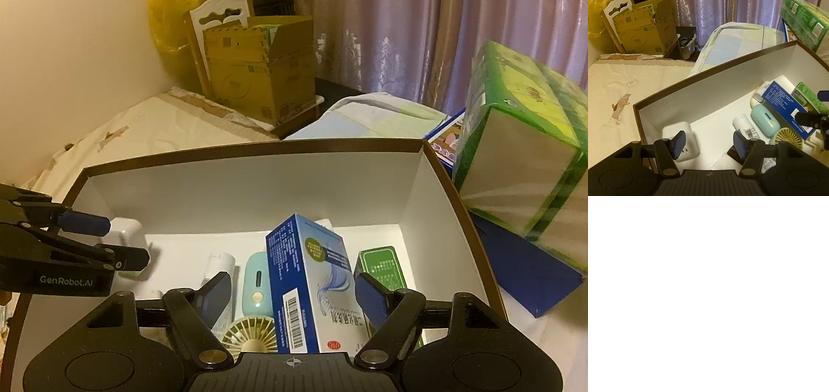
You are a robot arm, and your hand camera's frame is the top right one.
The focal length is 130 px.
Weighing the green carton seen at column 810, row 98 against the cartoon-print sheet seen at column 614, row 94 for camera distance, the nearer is the green carton.
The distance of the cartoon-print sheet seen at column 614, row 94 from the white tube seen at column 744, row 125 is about 0.788 metres.
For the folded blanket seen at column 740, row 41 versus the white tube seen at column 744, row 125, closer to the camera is the white tube.
